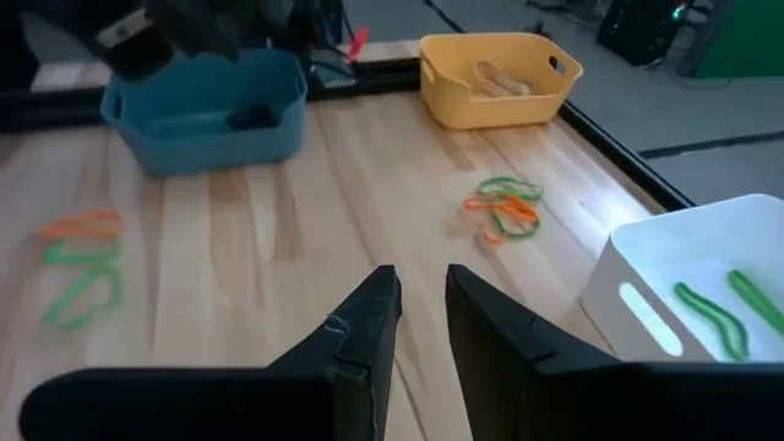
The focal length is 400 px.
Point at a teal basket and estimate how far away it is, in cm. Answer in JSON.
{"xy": [167, 110], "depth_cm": 50.0}
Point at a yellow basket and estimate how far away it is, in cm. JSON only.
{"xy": [523, 54], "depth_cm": 60.7}
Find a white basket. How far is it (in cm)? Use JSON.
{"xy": [684, 245], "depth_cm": 36.5}
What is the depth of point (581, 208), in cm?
44.7
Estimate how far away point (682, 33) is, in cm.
277.2
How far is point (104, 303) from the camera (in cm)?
32.8
